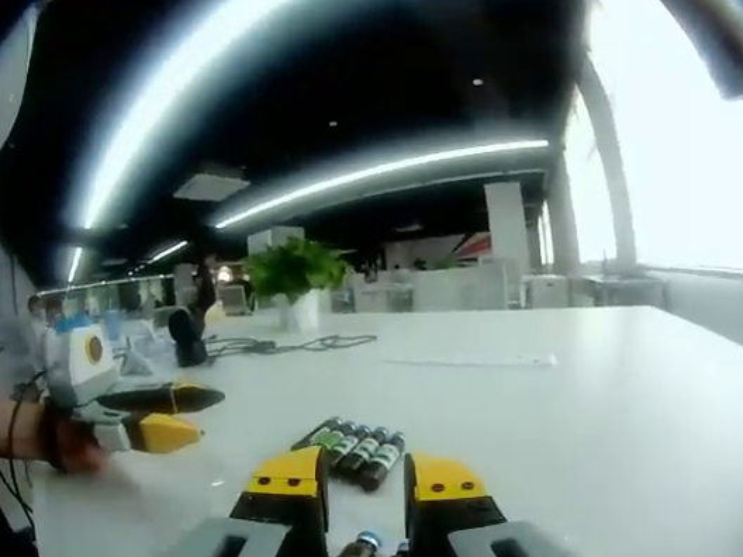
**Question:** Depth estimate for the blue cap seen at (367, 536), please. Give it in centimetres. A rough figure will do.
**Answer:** 13 cm

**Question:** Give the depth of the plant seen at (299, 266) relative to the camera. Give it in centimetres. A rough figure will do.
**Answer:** 91 cm

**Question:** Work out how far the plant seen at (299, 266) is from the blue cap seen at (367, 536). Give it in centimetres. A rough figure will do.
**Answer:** 85 cm

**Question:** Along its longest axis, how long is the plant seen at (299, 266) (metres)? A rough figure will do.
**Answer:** 0.29 m

